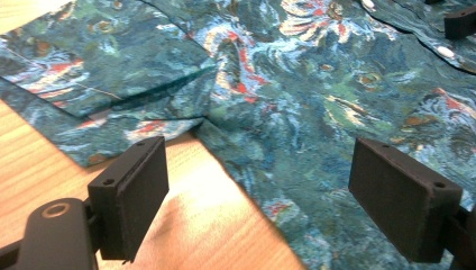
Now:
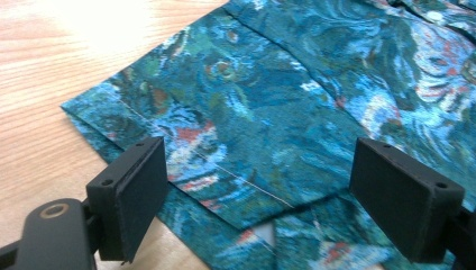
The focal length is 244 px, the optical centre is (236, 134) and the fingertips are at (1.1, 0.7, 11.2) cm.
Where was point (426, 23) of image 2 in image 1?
out of view
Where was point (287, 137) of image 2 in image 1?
[142, 63]
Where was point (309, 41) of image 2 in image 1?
out of view
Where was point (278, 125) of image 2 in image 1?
[137, 57]
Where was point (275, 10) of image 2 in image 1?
out of view
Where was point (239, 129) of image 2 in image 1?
[104, 62]
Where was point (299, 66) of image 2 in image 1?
[159, 15]
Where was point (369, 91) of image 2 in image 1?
[216, 24]
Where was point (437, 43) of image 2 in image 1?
out of view
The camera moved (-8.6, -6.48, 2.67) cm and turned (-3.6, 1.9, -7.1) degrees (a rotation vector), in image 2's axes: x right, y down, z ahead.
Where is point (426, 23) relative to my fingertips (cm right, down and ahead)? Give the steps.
Match in image 1: out of view, so can't triangulate
Depth by eye: about 19.3 cm
Right of the camera: about 15.2 cm
Down from the camera: about -8.9 cm
Offset = (right, down, depth) - fingertips = (15.2, -8.9, 19.3) - (1.1, 0.7, 11.2) = (14.1, -9.6, 8.1) cm
Between the fingers? no
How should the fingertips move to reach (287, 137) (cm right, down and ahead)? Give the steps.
Match in image 1: (142, 63)
Lens distortion: small
Corrected for the turn = (142, 63) rotated by (3.6, -1.9, 7.1) degrees = (141, 33)
Shift in x = 141 - 287 = -146 px
Pixels from centre = 141 - 236 = -95 px
Depth = (focal length * move right - pixels from centre * move ahead) / shift = (244 * (-8.6) - (-95) * 2.67) / (-146) = (-2098.4 - (-253.65)) / (-146) = -1844.75 / (-146) = 12.6 cm
Right of the camera = (x - centre x) * depth / focal length = (287 - 236) * 12.6 / 244 = 2.6 cm
Down from the camera = (y - centre y) * depth / focal length = (137 - 134) * 12.6 / 244 = 0.2 cm
Offset = (right, down, depth) - fingertips = (2.6, 0.2, 12.6) - (1.1, 0.7, 11.2) = (1.5, -0.5, 1.4) cm
Between the fingers? no
